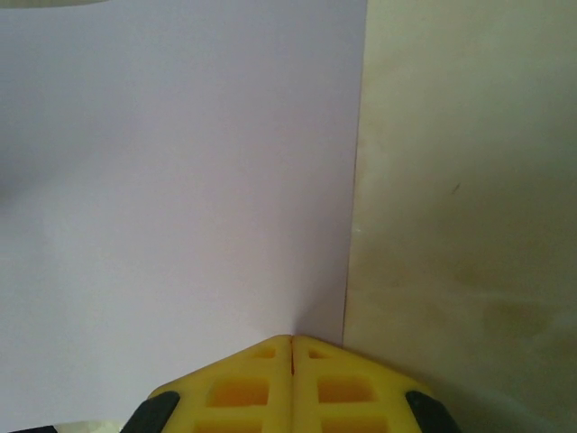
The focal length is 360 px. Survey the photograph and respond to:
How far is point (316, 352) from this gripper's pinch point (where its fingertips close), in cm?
1.4

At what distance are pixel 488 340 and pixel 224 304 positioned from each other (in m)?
0.07

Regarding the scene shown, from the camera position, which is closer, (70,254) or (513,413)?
(513,413)

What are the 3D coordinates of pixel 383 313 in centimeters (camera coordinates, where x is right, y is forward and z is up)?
(2.0, 7.4, -2.0)

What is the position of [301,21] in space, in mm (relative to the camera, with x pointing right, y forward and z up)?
(3, 69, 39)

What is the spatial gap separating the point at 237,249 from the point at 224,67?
45mm

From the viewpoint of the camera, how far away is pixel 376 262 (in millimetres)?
73

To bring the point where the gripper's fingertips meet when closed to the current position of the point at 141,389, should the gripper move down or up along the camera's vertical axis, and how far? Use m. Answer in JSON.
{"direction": "down", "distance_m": 0.030}

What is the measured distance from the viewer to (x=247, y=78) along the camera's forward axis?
80 millimetres

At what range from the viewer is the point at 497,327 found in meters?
0.06

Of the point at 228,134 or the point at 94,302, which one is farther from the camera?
the point at 94,302

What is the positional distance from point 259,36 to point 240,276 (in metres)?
0.06

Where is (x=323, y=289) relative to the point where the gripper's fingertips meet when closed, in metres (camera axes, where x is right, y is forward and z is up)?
(0.007, -0.012, 0.020)

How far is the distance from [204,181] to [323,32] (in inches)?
1.91

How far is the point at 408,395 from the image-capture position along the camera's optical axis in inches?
2.46

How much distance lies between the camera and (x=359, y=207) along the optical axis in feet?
0.23

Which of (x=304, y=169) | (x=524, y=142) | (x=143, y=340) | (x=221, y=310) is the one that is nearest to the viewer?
(x=524, y=142)

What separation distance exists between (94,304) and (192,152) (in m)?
0.07

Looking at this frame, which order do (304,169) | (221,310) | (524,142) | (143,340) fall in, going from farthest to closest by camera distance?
(143,340) → (221,310) → (304,169) → (524,142)

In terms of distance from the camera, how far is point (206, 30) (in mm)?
85

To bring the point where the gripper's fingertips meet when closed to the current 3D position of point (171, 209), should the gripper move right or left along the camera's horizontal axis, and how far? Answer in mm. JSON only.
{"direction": "left", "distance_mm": 35}

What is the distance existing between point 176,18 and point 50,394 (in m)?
0.16

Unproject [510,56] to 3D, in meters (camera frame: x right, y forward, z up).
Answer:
(0.032, 0.050, 0.023)

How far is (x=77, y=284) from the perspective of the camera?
0.426 feet

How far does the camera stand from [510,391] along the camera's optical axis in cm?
6.1

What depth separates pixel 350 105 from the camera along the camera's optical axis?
6.6cm

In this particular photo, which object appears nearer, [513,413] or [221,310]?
[513,413]
